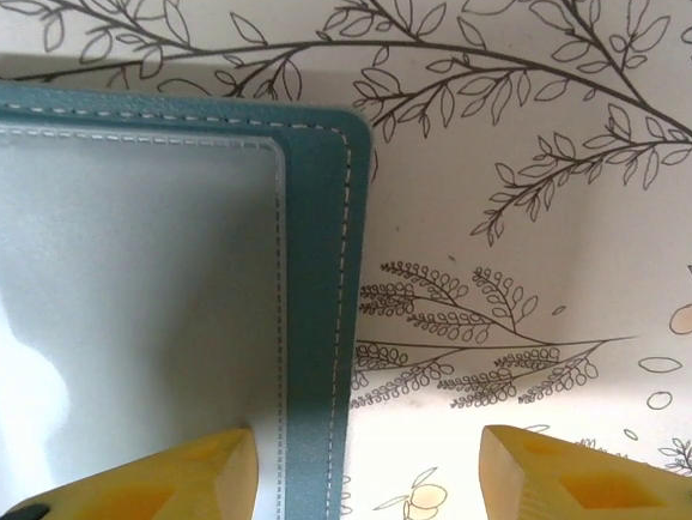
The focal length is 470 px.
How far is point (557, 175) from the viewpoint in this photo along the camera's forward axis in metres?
0.084

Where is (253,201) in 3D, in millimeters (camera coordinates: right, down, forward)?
(-15, -9, 77)

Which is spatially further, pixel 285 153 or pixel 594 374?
pixel 594 374

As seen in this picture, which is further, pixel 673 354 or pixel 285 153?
pixel 673 354

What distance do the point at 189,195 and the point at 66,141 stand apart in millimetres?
19

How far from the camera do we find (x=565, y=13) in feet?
0.240

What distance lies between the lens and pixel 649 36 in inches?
2.97

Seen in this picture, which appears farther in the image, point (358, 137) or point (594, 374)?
point (594, 374)

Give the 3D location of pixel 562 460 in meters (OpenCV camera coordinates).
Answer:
(0.034, 0.032, 0.072)

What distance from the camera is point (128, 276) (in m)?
0.082

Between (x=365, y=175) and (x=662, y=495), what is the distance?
0.063m

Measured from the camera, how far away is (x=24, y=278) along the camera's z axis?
8.1 cm

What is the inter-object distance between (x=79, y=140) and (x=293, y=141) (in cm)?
3.3

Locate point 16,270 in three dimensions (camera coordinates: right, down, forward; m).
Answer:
(-0.056, 0.002, 0.081)

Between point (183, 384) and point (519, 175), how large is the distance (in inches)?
2.93

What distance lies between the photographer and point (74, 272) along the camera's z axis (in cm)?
8.1

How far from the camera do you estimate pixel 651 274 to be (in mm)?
94

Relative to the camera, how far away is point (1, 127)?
0.071 metres

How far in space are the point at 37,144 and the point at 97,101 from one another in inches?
0.49

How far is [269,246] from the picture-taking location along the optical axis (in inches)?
3.17

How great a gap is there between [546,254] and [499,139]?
0.025 metres
